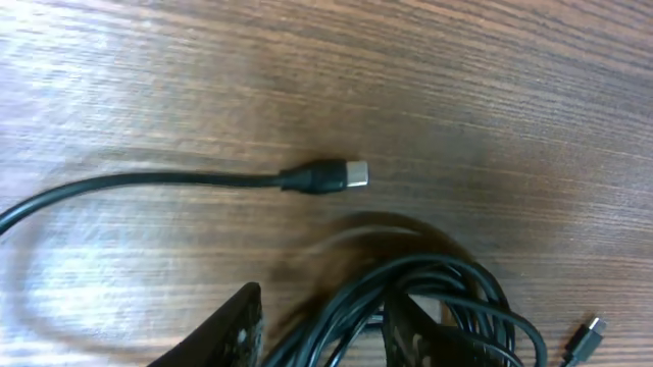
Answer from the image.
The point at 171,38 is it farther from camera than the point at 602,149? Answer yes or no.
no

Tell me the distance from the viewpoint to the point at 35,260. Tell me briefly.
93 millimeters or so.

From the camera, how far is the point at 234,215? Tell me briefly.
Approximately 105 millimeters.

the depth at the point at 408,287? Tell me briefly.
Looks like 119 millimeters.

Tell me how far into the scene the point at 483,273 sits, measured from the camera. Tell me briefly.
Roughly 127 millimeters from the viewpoint.

Estimate the camera's range to the point at 591,71. Tell me briefly.
129 millimeters or so.

Give an estimate of the distance between the point at 483,273 and the point at 408,287. Tell me briefly.
I'd say 32 millimeters.

